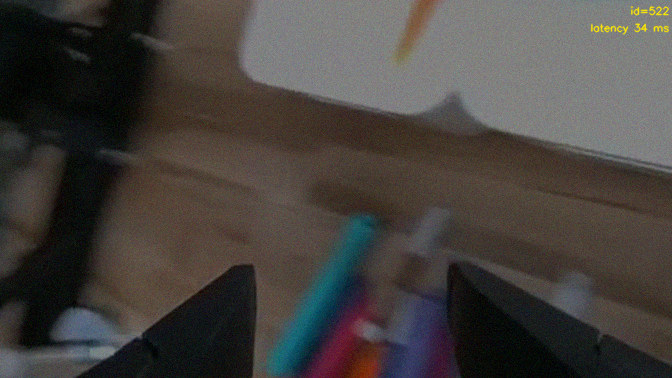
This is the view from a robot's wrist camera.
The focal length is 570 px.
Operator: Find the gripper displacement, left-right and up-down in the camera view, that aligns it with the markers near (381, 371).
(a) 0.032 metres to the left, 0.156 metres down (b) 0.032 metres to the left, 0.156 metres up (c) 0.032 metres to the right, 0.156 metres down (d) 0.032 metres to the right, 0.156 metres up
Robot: c
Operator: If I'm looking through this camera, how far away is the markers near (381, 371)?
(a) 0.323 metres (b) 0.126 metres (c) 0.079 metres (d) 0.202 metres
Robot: a
